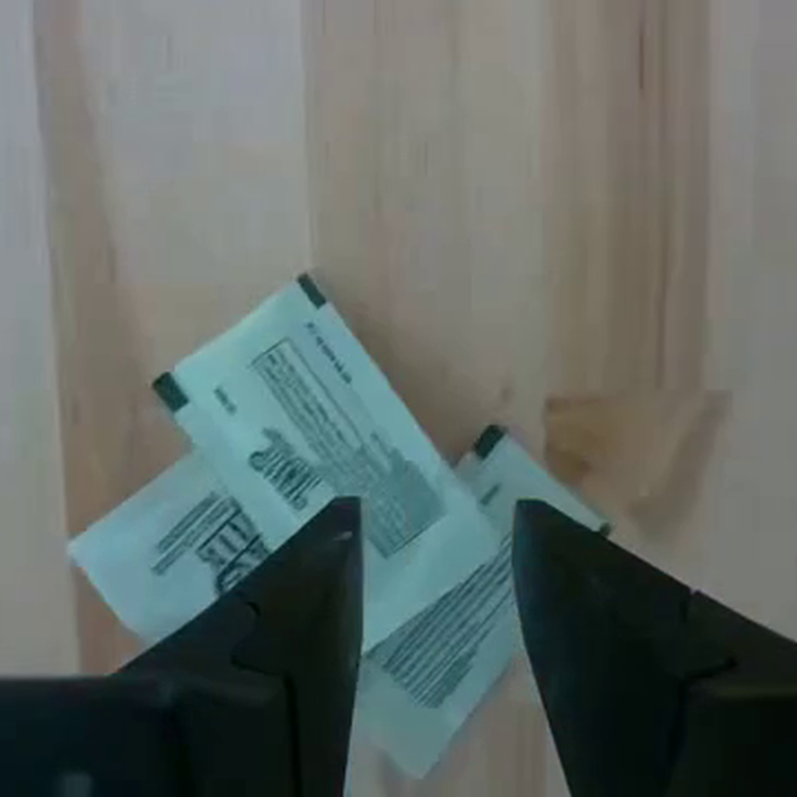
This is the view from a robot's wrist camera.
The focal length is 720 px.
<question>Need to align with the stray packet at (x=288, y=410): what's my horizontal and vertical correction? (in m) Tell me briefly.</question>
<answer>You'd go 0.026 m left and 0.010 m up.</answer>
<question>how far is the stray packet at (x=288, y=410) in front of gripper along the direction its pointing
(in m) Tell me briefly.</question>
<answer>Roughly 0.024 m.</answer>
